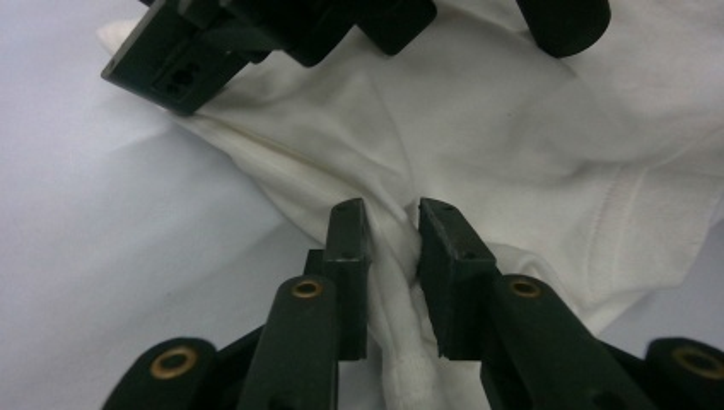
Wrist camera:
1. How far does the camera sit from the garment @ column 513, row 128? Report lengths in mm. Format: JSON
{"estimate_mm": 133}
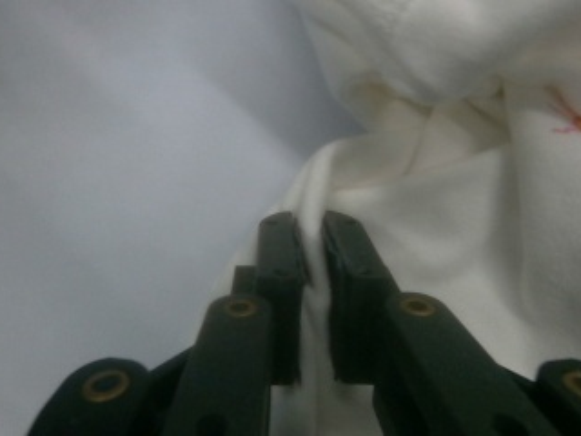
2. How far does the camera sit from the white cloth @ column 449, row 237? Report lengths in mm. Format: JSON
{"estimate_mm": 109}
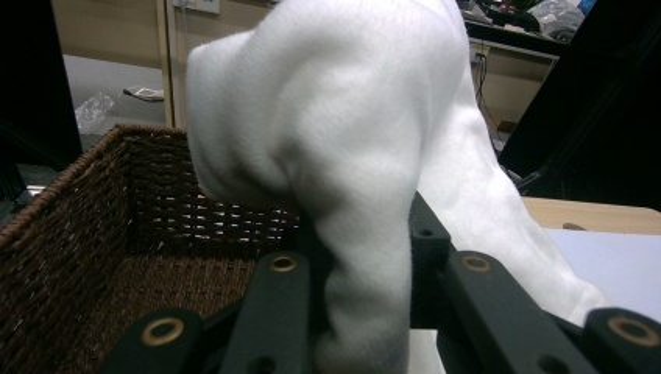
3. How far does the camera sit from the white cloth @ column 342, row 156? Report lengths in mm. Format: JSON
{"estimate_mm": 67}
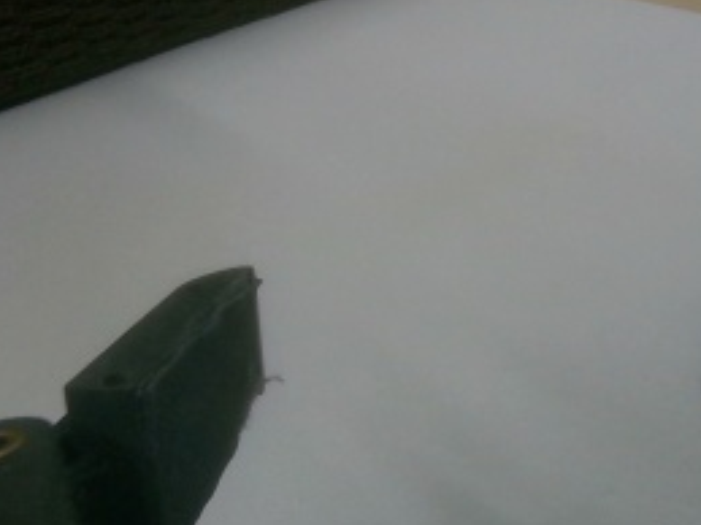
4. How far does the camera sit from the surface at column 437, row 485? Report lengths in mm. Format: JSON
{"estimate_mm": 151}
